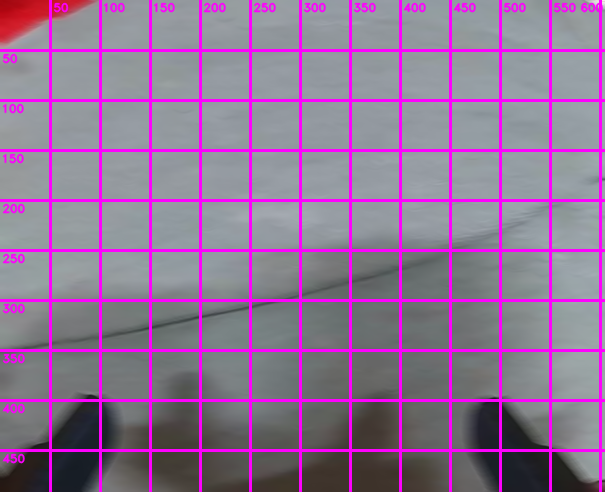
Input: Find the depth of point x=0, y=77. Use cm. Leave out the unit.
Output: 19.9
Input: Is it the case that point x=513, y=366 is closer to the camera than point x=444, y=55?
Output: yes
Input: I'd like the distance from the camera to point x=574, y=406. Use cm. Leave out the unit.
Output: 16.0
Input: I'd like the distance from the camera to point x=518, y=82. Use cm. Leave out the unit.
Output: 19.8
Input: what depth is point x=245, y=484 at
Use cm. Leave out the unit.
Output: 15.1
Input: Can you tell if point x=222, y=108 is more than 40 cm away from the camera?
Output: no
